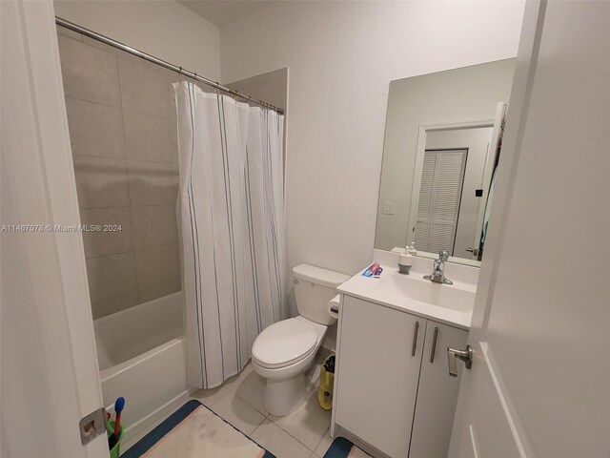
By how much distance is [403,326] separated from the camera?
3.37 feet

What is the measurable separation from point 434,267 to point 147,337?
204 centimetres

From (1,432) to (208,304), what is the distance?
110 centimetres

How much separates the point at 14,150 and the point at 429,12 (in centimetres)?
172

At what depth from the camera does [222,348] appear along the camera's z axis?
61.2 inches

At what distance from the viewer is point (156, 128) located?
1.83 metres

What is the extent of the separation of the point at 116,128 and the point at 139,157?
0.71ft

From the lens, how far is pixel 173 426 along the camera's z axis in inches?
53.5

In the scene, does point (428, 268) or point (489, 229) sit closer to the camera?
point (489, 229)

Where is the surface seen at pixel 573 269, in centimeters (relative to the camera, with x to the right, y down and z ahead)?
(37, 6, 34)

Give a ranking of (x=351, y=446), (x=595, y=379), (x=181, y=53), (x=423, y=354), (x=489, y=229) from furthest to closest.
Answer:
1. (x=181, y=53)
2. (x=351, y=446)
3. (x=423, y=354)
4. (x=489, y=229)
5. (x=595, y=379)

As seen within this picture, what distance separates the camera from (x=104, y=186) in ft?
5.31

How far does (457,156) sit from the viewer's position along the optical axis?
1309 mm

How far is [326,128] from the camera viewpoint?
5.50ft

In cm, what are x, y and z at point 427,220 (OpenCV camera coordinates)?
(70, -5, 142)

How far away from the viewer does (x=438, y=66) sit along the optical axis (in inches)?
51.0

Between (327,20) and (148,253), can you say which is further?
(148,253)

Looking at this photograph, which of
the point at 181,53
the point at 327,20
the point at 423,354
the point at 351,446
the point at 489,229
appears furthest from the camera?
the point at 181,53

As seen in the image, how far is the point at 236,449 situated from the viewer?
4.11ft

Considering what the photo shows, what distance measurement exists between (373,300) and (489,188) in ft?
2.69

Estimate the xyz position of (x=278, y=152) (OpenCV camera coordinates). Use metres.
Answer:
(-0.19, -0.55, 1.78)

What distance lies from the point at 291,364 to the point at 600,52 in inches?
57.6
